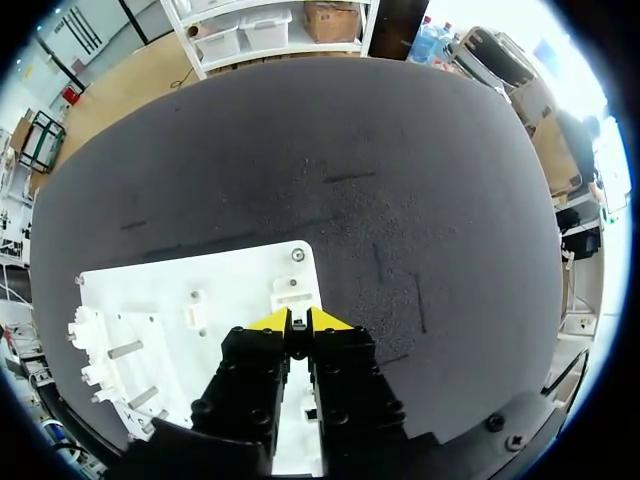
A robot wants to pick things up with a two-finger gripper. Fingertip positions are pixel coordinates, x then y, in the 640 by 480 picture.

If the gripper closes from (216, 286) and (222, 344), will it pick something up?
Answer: No

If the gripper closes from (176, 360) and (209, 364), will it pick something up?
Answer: No

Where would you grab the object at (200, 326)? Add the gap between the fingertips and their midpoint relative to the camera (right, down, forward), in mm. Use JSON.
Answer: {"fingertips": [[180, 313], [217, 317]], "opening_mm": 34, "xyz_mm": [-84, 63, 138]}

